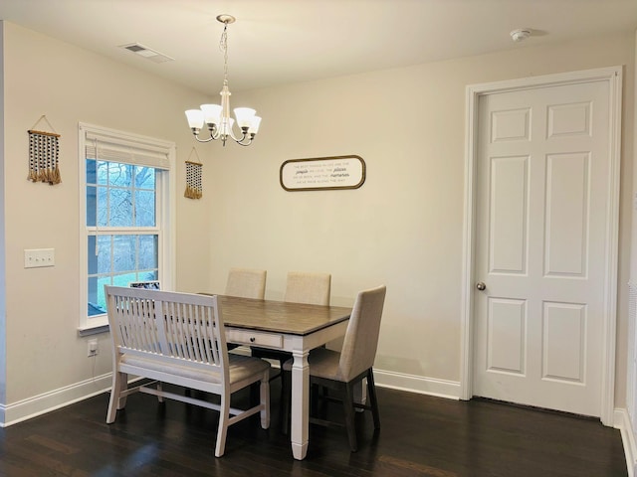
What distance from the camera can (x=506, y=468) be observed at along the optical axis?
8.18 feet

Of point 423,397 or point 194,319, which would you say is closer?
point 194,319

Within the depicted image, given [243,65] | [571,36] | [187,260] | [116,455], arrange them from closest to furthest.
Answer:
[116,455], [571,36], [243,65], [187,260]

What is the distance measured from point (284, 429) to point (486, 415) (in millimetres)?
1389

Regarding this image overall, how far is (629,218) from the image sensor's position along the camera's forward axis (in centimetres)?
298

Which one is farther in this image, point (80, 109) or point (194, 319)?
point (80, 109)

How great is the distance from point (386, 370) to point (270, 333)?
1.50m

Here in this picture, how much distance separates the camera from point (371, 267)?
382cm

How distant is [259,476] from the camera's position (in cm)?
238

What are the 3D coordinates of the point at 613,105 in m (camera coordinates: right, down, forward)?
(1.91, -0.86, 3.02)

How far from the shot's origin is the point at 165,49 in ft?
10.9

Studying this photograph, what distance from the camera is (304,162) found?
4.11 m

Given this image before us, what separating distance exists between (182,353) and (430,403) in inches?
71.8

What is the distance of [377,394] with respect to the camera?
3.60m

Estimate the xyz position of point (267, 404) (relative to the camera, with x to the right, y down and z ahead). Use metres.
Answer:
(-0.32, 1.05, 2.93)

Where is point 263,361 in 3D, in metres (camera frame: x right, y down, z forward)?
(-0.35, 0.78, 2.97)

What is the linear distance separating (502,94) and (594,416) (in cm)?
233

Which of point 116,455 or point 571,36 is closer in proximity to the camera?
point 116,455

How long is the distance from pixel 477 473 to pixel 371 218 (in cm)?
200

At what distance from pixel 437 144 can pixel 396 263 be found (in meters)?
0.98

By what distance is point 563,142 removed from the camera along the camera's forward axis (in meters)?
3.21

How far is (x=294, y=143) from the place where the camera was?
13.6 feet

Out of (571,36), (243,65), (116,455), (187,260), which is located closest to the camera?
(116,455)
